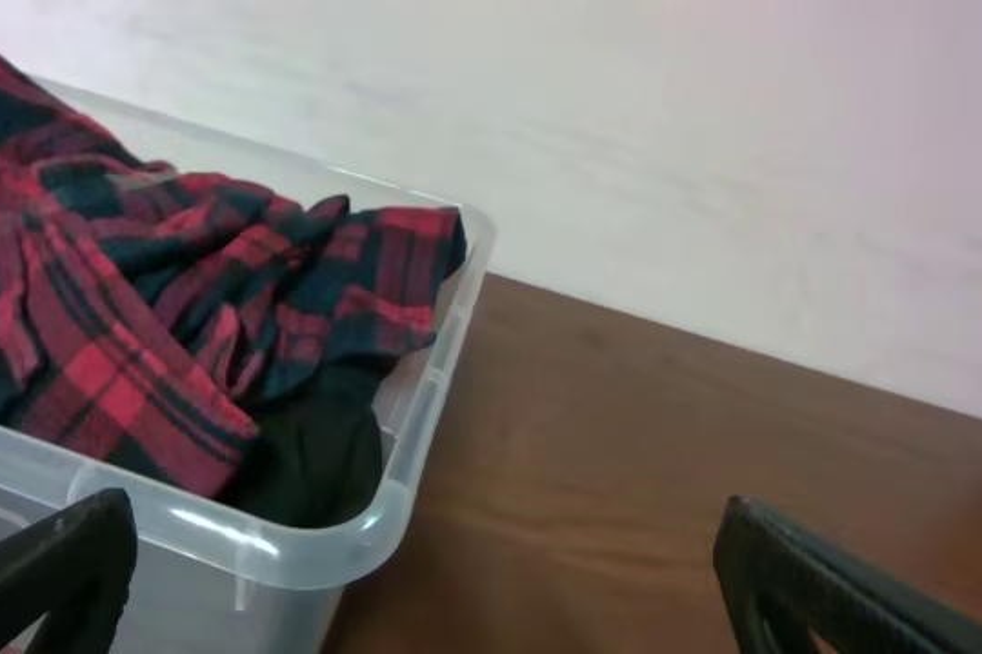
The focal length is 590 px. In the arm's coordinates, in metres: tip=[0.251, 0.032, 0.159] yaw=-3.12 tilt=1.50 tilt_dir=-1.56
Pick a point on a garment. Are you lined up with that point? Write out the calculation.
Garment: at (86, 309)
Going straight down, the gripper lands: below the image
Gap right in the image ≈ -0.112 m
Gap up in the image ≈ 0.112 m
Image right, in the arm's axes = (cos(yaw), sin(yaw)) = (cos(-3.12), sin(-3.12)) = (-1.000, -0.022)
Image up, in the arm's axes = (-sin(yaw), cos(yaw)) = (0.022, -1.000)
Move = gap right * image right + gap up * image up = -0.112 * (-1.000, -0.022) + 0.112 * (0.022, -1.000) = (0.114, -0.110) m
Goal = tip + move = (0.251, 0.032) + (0.114, -0.110) = (0.365, -0.078) m
Length of the move = sqrt(0.114^2 + (-0.110)^2) = 0.158 m
Lined up (within 0.02 m)? 0.158 >= 0.02, so no
